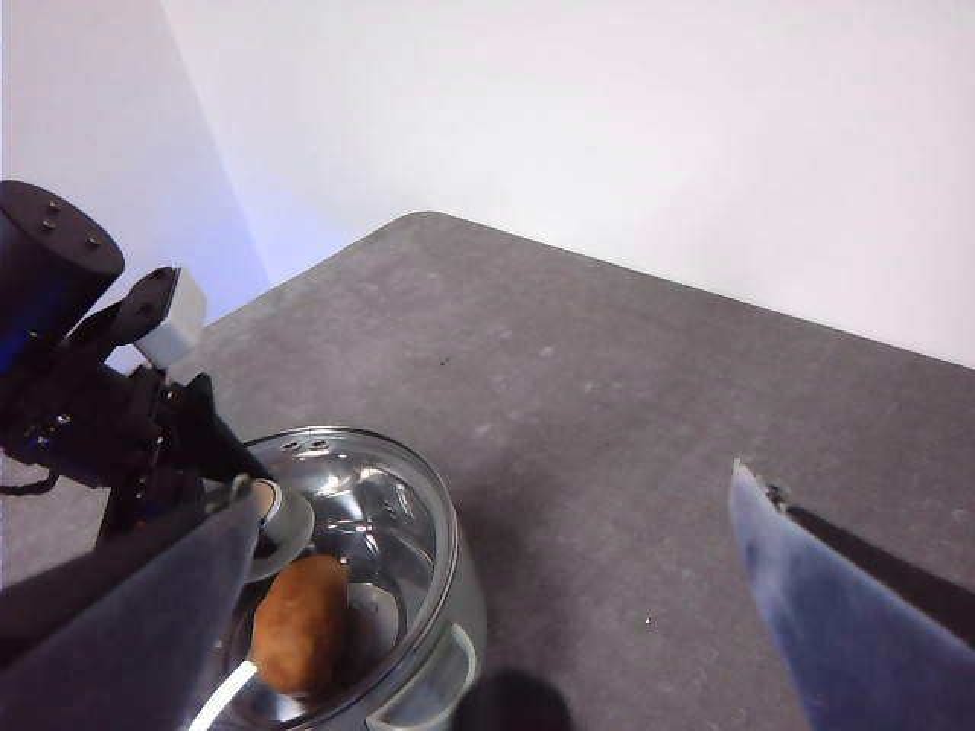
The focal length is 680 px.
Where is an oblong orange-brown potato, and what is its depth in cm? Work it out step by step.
Position in the image: (297, 625)
Edges: (255, 619), (346, 630)
Size in the image = sqrt((346 - 255)**2 + (630 - 619)**2) = 92 px
Physical size ~ 6.0 cm
Depth = focal length * physical size / size in the image = 680 * 6.0 / 92 = 44.3 cm
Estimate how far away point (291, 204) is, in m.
1.429
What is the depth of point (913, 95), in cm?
60.0
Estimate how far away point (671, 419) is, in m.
0.686
